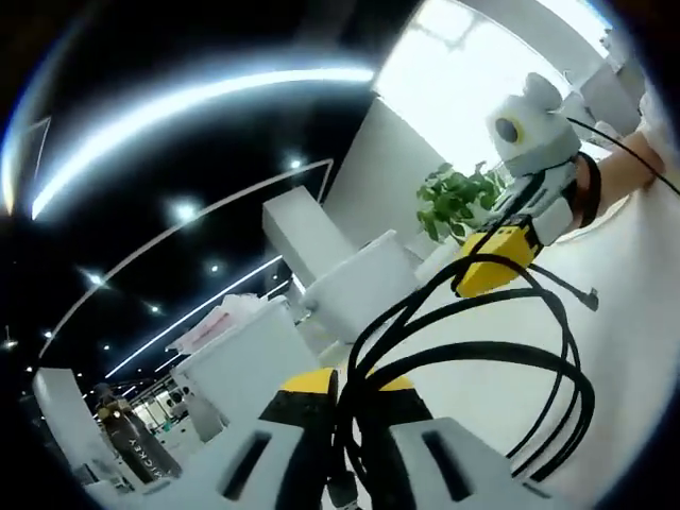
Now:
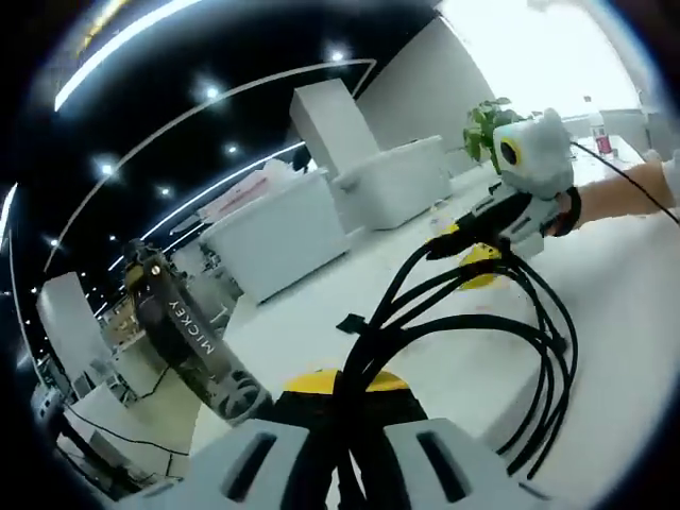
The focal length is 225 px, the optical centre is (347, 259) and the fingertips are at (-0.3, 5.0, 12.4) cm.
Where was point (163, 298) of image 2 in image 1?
[124, 435]
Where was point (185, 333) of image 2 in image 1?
[143, 464]
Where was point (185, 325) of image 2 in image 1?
[142, 458]
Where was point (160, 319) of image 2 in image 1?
[126, 449]
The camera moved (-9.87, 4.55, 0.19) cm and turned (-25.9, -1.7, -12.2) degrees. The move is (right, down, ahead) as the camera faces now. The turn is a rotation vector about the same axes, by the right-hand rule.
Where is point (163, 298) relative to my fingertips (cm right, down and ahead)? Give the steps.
Same point in image 1: (124, 435)
Lens distortion: too large to triangulate
Estimated depth ≈ 14.3 cm
Right of the camera ≈ -16.0 cm
Down from the camera ≈ 3.4 cm
From the fingertips = (right, down, depth) - fingertips = (-16.0, 3.4, 14.3) - (-0.3, 5.0, 12.4) = (-15.7, -1.6, 1.9) cm
Between the fingers? no
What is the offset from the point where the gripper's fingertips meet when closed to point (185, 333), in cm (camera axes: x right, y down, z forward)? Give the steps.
Same point in image 1: (143, 464)
Lens distortion: too large to triangulate
Estimated depth ≈ 14.2 cm
Right of the camera ≈ -13.4 cm
Down from the camera ≈ 6.1 cm
From the fingertips = (right, down, depth) - fingertips = (-13.4, 6.1, 14.2) - (-0.3, 5.0, 12.4) = (-13.1, 1.1, 1.8) cm
Between the fingers? no
